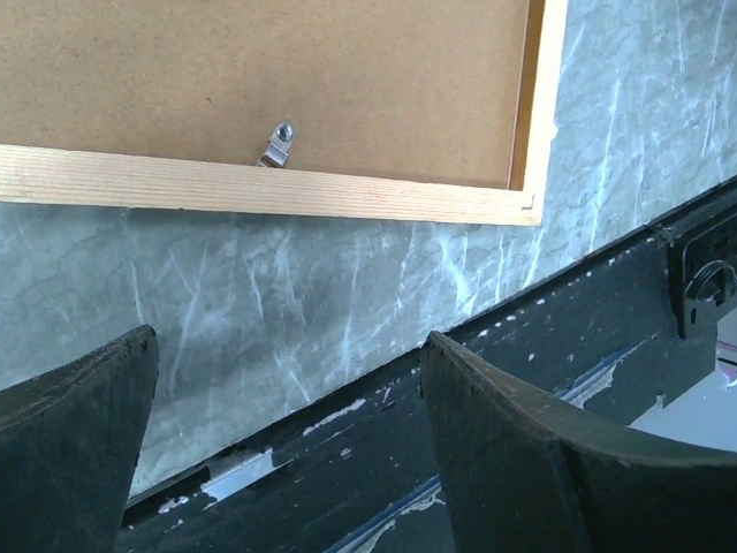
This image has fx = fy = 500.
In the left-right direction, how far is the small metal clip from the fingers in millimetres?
4 millimetres left

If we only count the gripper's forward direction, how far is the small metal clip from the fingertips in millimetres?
63 millimetres

